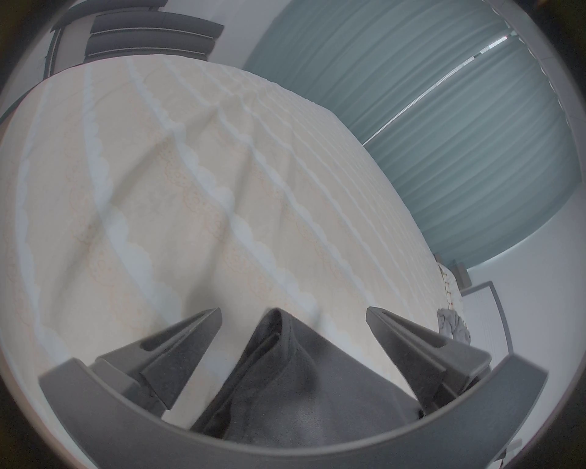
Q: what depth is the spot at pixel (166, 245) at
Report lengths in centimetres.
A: Approximately 7.9 cm.
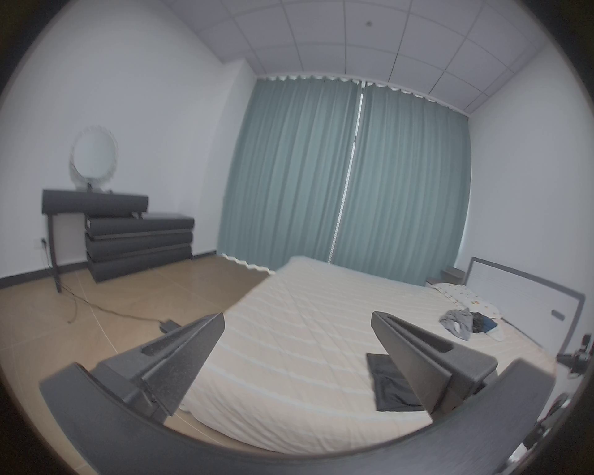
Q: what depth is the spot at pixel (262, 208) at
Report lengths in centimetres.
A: Approximately 207.2 cm.
